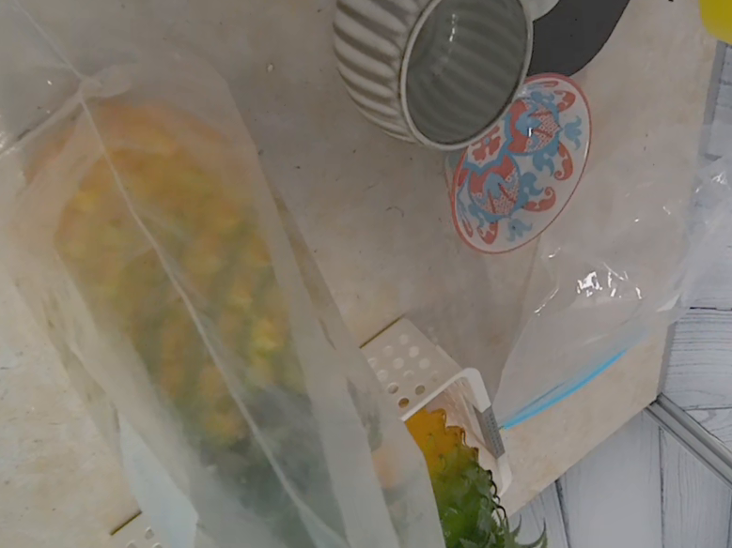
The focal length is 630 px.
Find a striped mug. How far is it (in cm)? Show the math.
Position in the image: (441, 5)
Edge pixels: (335, 11), (529, 62)
Size in pixels = sqrt((529 - 335)^2 + (62 - 11)^2) = 201 px
True size ≈ 10.6 cm
Distance from the camera = focal length * true size / size in pixels = 630 * 10.6 / 201 = 33.2 cm
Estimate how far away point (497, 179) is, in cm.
44.3
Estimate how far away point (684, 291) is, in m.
0.800
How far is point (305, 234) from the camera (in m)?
0.417
